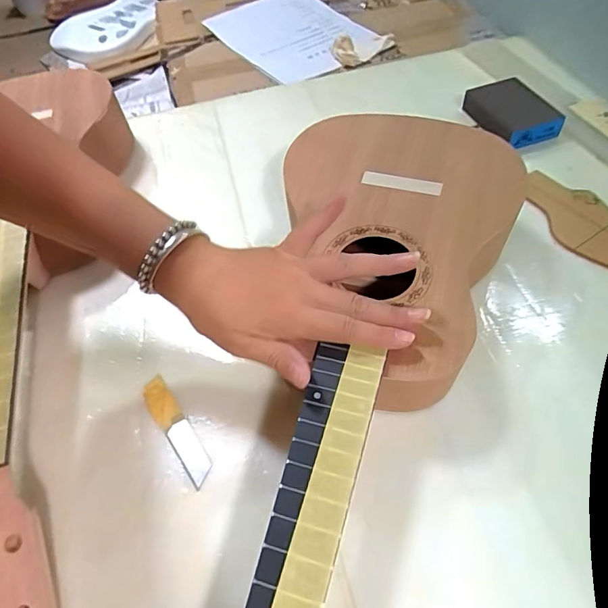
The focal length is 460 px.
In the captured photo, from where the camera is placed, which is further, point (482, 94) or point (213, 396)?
point (482, 94)

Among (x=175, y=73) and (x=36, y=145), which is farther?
(x=175, y=73)

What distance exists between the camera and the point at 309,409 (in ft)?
0.940

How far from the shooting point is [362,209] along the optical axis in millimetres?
391

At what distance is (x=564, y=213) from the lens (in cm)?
44.7

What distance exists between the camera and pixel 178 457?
1.133 ft

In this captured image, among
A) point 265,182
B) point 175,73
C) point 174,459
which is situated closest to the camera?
point 174,459

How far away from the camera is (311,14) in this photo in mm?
827

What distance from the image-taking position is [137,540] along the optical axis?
315 millimetres

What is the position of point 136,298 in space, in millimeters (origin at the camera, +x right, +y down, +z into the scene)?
(-156, -5, 433)

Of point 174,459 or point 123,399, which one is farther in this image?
point 123,399

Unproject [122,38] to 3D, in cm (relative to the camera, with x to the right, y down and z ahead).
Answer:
(-57.5, -84.3, 147.4)

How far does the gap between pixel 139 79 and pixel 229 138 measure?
927 mm

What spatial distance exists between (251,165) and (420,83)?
0.881 feet

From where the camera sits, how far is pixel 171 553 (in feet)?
1.004

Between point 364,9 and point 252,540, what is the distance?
0.885 m

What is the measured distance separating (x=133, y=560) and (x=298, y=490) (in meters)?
0.136

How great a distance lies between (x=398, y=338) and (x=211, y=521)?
17.7 centimetres

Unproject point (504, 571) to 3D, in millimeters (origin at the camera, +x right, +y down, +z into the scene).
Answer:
(128, 172, 298)

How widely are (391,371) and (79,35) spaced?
169.3cm

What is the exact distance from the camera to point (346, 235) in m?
0.364

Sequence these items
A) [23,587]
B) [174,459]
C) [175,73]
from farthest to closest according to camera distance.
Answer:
1. [175,73]
2. [174,459]
3. [23,587]

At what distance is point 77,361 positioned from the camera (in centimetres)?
40.7
